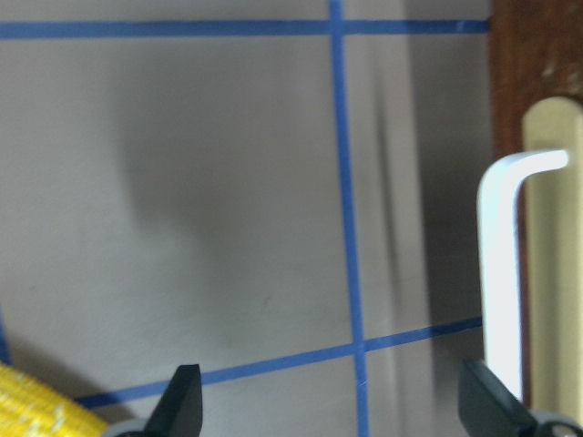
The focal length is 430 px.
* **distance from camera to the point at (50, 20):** 25.0 cm.
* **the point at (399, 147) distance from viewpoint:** 32.8 cm.
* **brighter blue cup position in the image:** No brighter blue cup in view.
